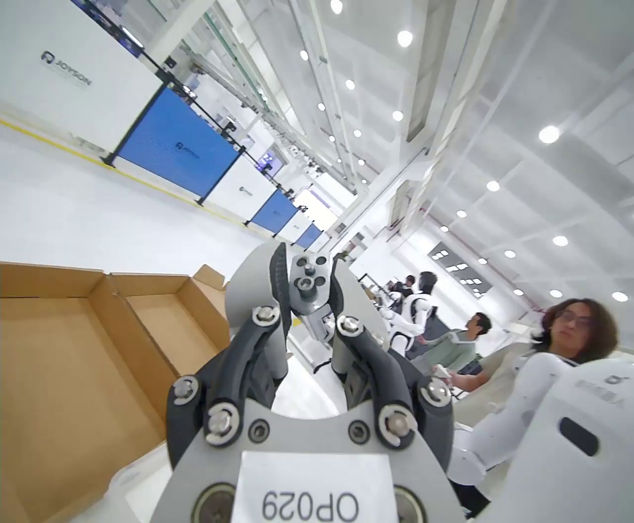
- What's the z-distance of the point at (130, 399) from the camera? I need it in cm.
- 34.7 cm.
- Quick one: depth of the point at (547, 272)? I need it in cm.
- 505.9 cm.
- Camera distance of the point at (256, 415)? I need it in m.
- 0.063 m.
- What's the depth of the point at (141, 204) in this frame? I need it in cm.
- 225.4 cm.
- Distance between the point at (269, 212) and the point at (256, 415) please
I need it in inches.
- 204.0 in.
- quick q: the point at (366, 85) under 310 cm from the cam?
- No.
